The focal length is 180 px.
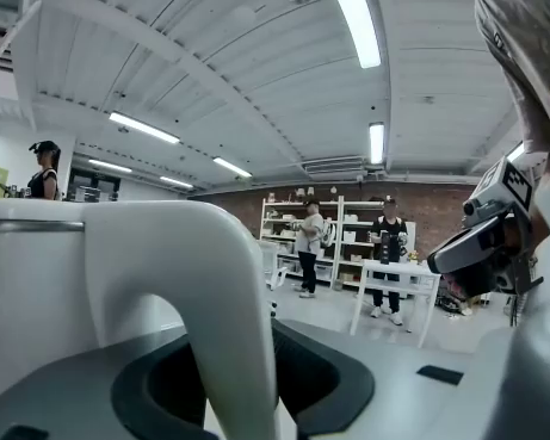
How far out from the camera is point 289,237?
181.25 inches

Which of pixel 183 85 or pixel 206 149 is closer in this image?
pixel 183 85

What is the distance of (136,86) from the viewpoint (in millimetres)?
1810

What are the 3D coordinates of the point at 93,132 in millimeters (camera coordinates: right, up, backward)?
(-3929, 2082, -2580)

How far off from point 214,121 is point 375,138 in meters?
2.673

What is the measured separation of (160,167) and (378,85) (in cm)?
532.8

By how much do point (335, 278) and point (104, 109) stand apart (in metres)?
5.753

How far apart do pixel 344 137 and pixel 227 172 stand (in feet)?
10.715

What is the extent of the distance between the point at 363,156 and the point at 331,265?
2.493 m

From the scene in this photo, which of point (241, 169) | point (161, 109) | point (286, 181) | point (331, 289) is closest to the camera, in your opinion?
point (161, 109)

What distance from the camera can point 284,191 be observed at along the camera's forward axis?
16.081 feet

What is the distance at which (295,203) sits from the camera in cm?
454.0

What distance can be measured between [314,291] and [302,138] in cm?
298.3

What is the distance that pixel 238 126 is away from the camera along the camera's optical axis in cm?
313.6

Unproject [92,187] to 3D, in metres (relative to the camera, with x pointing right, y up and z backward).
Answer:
(-5.137, 1.029, -3.528)

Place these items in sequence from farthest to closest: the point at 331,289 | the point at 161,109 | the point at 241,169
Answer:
the point at 241,169 → the point at 331,289 → the point at 161,109

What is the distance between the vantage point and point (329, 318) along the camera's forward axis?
2292 millimetres

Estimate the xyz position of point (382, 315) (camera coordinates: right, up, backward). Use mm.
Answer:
(1680, -1403, -2428)

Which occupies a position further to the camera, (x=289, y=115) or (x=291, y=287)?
(x=291, y=287)

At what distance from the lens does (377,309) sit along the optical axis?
2416 millimetres

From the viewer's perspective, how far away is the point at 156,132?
7.902 ft

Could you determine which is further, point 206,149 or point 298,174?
point 298,174

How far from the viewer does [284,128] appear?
3177 millimetres
